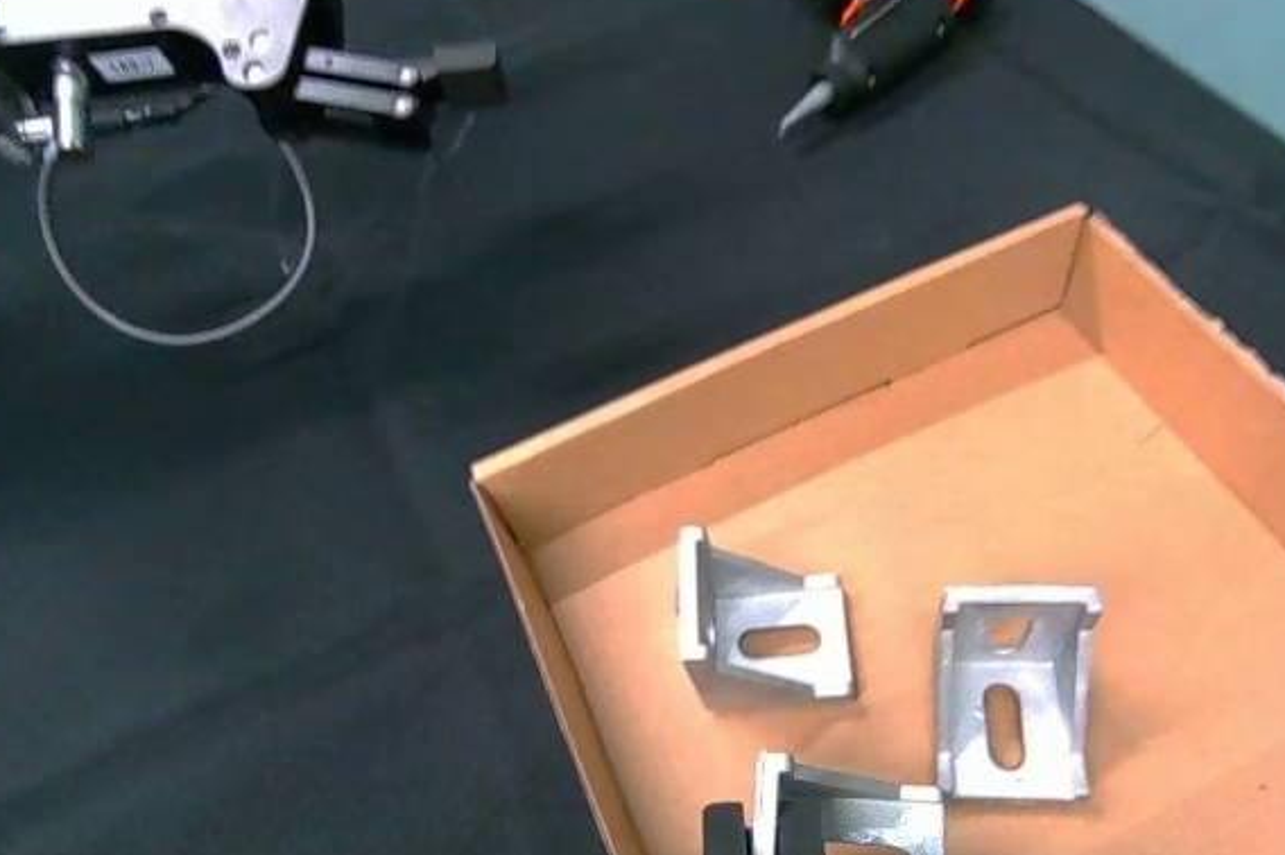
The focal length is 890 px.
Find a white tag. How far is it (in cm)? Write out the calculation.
Location: (118, 66)
Edges: (96, 68), (169, 62)
Apparent span = sqrt((169 - 96)^2 + (68 - 62)^2) = 73 px
Real span ≈ 2.1 cm
Depth = focal length * real span / apparent span = 890 * 2.1 / 73 = 25.6 cm
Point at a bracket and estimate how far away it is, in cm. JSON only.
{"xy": [1014, 638], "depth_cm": 22.5}
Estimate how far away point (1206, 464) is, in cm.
26.1
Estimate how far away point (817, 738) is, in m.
0.236
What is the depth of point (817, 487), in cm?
27.5
